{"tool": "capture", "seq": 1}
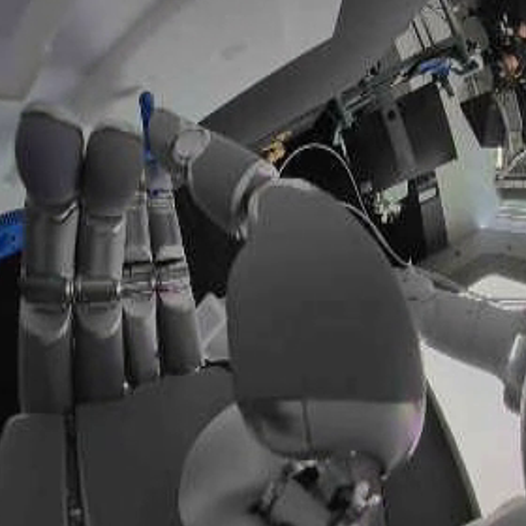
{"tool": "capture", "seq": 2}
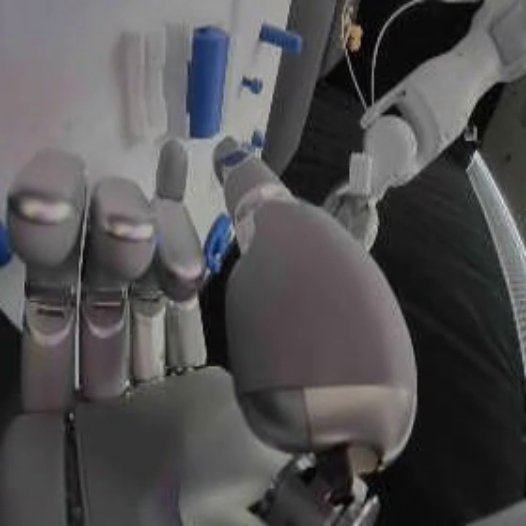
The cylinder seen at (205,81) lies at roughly 13.6 centimeters from the camera.
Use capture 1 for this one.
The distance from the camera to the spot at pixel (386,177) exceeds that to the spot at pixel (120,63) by 100.3 centimeters.
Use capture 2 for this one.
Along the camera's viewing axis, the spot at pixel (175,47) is 13.1 centimeters out.
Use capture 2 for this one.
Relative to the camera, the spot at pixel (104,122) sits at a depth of 10.8 centimeters.
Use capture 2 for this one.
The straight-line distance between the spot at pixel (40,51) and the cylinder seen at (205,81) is 9.7 centimeters.
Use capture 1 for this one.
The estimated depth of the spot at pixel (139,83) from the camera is 10.4 centimeters.
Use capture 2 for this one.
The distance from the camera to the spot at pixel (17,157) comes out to 6.9 centimeters.
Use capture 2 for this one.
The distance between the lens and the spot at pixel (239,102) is 24.4 centimeters.
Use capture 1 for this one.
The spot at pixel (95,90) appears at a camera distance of 8.8 centimeters.
